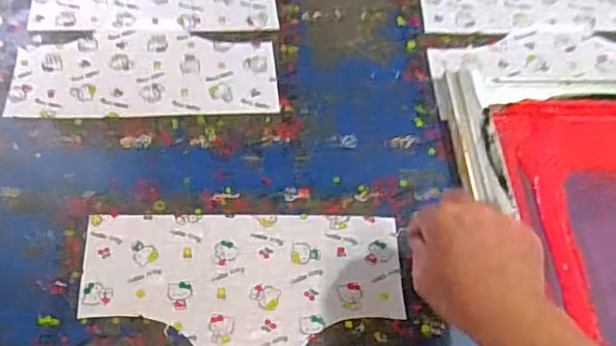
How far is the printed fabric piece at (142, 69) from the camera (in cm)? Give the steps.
Edge pixels: (12, 74), (276, 74)
Real size ≈ 31.3 cm
Apparent size = 276 - 12 = 264 px
Focal length ≈ 590 px
Distance = focal length × real size / apparent size = 590 × 31.3 / 264 = 70.0 cm
